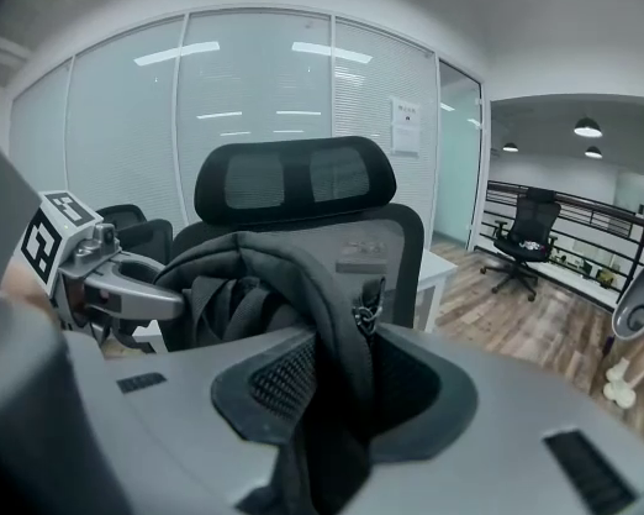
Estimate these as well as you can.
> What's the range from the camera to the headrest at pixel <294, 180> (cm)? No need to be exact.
~34 cm
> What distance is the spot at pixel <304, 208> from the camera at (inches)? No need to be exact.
~14 in
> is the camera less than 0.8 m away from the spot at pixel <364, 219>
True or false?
true
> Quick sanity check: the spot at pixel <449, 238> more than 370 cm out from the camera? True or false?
false
